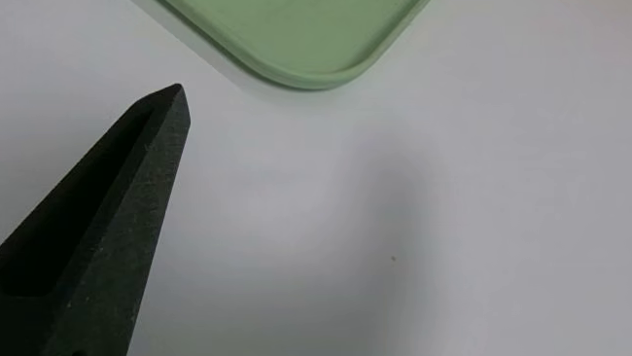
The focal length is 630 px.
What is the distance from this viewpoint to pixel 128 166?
0.094 meters

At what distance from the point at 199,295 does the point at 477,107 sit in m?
0.136

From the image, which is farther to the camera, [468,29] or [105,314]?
[468,29]

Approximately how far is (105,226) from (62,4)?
0.155 meters

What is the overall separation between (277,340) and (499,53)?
0.530ft

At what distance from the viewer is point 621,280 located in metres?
0.242

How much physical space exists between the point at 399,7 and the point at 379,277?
0.118m

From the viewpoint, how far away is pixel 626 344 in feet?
0.758

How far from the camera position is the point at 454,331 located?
211 millimetres

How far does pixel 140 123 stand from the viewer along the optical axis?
0.105 meters

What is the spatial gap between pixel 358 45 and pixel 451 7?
0.059 meters

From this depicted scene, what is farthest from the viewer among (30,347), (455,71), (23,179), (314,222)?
(455,71)

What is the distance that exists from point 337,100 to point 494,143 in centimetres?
6.8

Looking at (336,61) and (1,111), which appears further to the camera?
(336,61)

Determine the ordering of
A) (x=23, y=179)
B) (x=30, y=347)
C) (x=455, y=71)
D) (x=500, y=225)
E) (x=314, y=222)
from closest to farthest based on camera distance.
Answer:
(x=30, y=347) < (x=23, y=179) < (x=314, y=222) < (x=500, y=225) < (x=455, y=71)

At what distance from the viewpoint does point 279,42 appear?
234 mm

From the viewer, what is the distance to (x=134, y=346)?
0.586ft

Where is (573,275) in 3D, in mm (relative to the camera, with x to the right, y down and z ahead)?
(99, 37, 236)

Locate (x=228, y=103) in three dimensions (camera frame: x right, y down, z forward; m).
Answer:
(-0.029, -0.026, 0.219)

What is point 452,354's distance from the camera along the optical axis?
0.680ft

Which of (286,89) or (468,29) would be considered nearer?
(286,89)

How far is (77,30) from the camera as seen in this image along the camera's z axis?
21.1cm

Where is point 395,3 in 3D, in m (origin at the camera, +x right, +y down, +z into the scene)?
(0.034, -0.074, 0.262)
